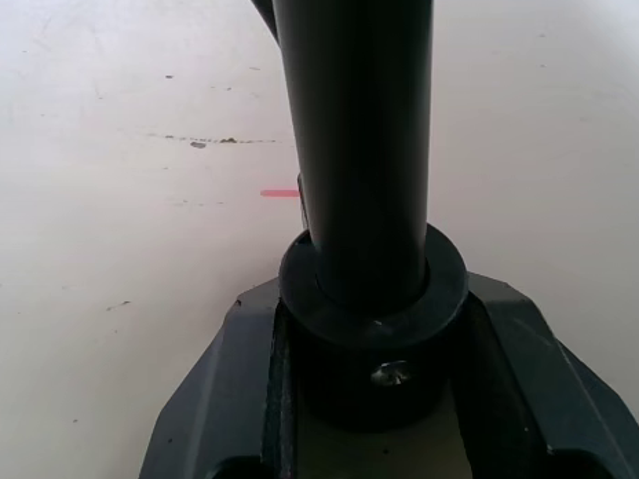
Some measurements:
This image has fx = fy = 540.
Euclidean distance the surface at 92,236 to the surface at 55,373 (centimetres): 3.5
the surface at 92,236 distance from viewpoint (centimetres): 12.1
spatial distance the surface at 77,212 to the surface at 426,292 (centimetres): 8.9
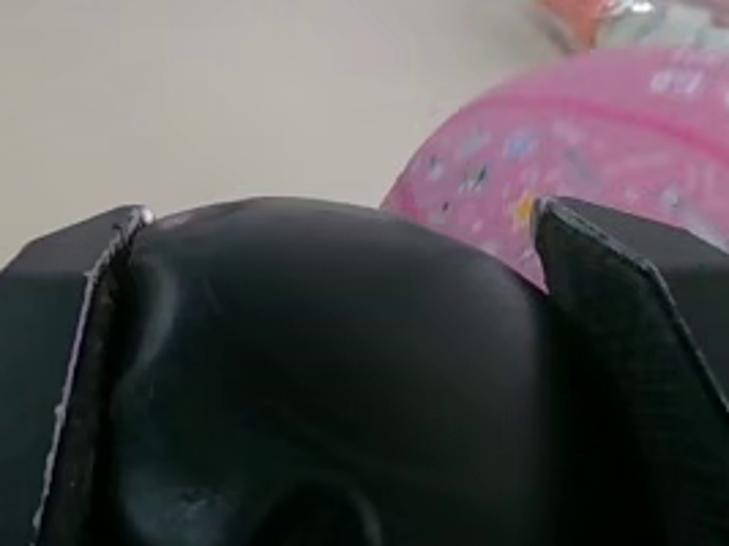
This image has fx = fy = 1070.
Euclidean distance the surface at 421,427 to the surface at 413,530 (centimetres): 0.6
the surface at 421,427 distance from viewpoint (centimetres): 6.7
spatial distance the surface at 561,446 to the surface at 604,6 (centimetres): 63.0
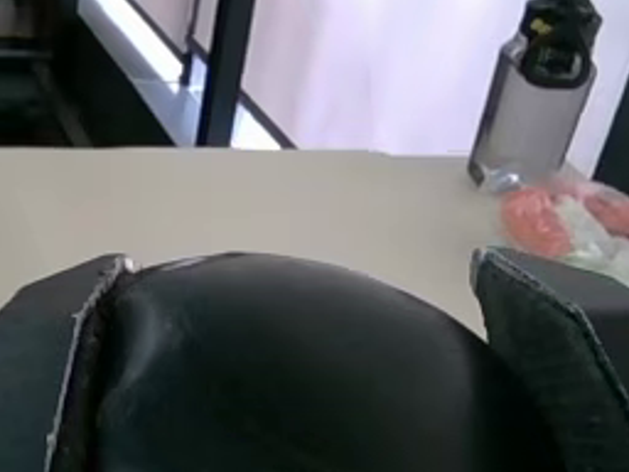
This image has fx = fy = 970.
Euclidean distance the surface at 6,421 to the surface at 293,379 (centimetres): 2.1
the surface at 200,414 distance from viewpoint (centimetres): 7.0
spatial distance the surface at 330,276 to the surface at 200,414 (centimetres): 2.0
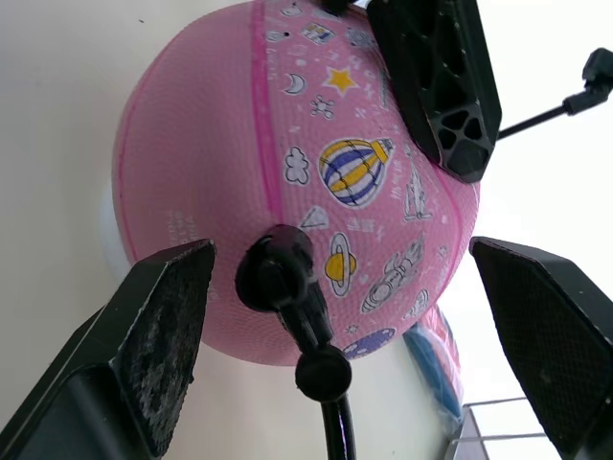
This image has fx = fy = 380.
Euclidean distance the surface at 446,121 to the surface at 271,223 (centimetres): 6.1
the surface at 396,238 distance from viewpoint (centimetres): 11.3
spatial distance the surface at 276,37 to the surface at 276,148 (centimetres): 3.7
